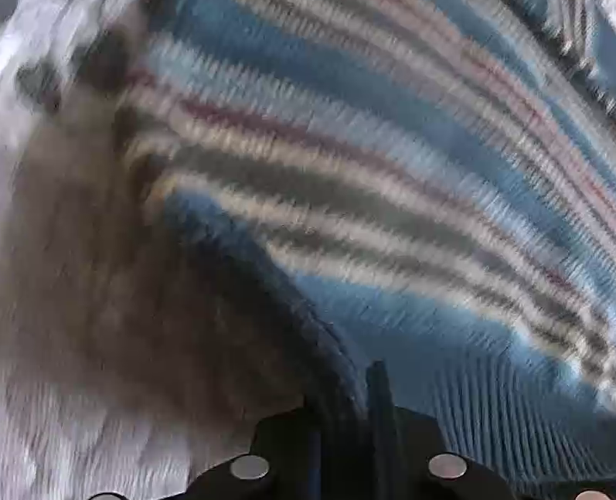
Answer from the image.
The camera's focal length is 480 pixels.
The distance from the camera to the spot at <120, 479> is 15 cm.
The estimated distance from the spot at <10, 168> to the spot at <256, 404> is 13 cm.
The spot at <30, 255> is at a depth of 14 cm.
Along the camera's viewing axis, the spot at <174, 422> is 16 cm out.
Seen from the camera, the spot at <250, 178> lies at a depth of 18 cm.
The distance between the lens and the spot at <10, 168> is 14 cm.
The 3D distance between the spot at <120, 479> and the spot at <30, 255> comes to 9 cm.
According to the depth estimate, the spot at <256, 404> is 18 cm from the camera.
